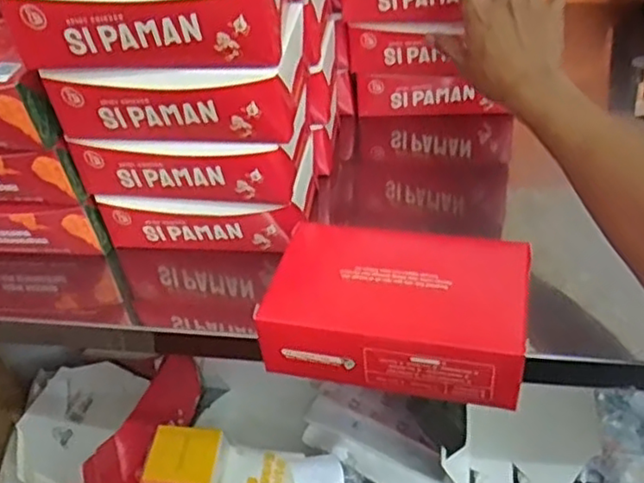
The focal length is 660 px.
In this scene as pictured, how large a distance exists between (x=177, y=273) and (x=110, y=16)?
261 millimetres

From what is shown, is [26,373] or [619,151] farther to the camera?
[26,373]

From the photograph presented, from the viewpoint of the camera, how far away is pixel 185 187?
537 millimetres

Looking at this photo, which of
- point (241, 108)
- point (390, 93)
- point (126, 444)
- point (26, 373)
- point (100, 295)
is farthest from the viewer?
point (26, 373)

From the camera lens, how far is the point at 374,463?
1.017m

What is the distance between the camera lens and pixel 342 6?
0.666 metres

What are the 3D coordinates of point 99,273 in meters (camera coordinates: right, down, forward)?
(-0.208, 0.030, 0.620)

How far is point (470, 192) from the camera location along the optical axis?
0.795 meters

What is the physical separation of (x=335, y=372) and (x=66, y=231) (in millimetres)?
285

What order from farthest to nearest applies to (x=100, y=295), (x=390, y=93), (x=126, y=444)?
(x=126, y=444), (x=390, y=93), (x=100, y=295)

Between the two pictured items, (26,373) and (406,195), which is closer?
(406,195)

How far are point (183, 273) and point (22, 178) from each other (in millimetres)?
160

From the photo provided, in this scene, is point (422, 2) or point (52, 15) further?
point (422, 2)

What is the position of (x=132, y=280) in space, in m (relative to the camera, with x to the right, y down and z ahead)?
(-0.183, 0.038, 0.638)

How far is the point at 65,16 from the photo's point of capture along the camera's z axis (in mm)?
425

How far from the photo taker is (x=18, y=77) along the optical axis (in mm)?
479

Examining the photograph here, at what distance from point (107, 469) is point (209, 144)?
2.295 ft

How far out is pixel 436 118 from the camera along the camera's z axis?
755mm

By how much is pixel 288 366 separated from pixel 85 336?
209 mm

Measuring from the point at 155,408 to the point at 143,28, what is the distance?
2.650 ft

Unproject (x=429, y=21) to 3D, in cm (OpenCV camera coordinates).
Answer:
(10.6, -21.6, 65.1)

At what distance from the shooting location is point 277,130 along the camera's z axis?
0.489 meters

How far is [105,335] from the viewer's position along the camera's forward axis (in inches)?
22.12
